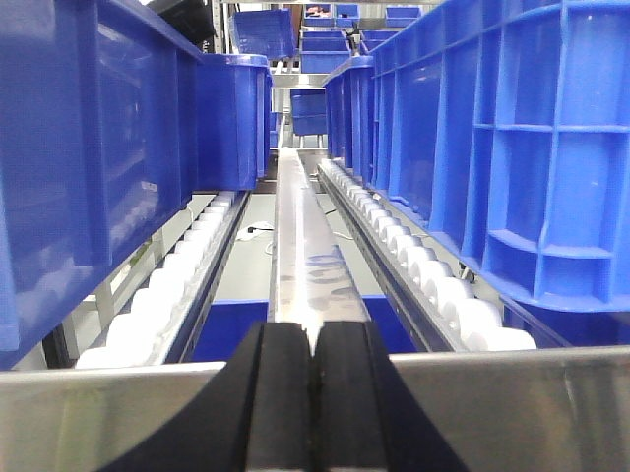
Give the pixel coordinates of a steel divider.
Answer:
(300,236)

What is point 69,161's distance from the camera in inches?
9.90

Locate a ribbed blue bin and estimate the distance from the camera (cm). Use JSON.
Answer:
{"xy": [511, 148], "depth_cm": 24.8}

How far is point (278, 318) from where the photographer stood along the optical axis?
24.0 centimetres

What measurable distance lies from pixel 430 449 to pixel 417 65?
37.9 cm

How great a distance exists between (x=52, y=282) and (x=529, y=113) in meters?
0.24

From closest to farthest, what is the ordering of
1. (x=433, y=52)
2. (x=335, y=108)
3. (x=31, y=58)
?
1. (x=31, y=58)
2. (x=433, y=52)
3. (x=335, y=108)

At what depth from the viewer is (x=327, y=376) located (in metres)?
0.08

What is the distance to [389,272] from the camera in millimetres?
388

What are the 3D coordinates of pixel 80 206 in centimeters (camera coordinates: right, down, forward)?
(-12.0, -0.4, 26.4)

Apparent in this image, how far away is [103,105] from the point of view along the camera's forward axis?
0.913 ft

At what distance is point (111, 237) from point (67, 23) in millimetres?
124

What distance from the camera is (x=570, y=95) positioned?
0.21 meters

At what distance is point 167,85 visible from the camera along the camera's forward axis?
0.44 metres

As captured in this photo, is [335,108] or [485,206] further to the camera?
[335,108]

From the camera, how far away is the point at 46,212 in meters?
0.23

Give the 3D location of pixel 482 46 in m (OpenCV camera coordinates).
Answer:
(0.097, -0.091, 0.264)

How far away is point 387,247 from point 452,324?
0.17 metres

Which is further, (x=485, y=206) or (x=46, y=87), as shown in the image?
(x=485, y=206)
